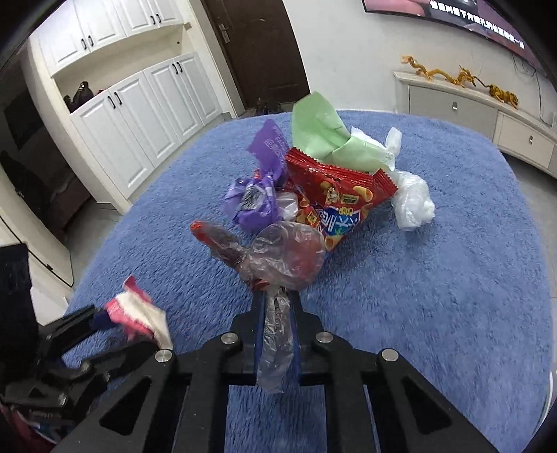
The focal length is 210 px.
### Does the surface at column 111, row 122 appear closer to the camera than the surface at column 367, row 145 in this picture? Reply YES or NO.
NO

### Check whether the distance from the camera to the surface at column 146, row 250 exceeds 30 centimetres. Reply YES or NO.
NO

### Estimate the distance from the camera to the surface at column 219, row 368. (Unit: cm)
It's about 6.3 centimetres away.

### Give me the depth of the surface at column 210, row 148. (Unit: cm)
It's 35.4 centimetres away.

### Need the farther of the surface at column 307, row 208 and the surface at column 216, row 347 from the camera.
The surface at column 307, row 208 is further.

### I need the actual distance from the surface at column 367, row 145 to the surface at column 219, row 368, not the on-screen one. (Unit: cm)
Looks like 16.6 centimetres.

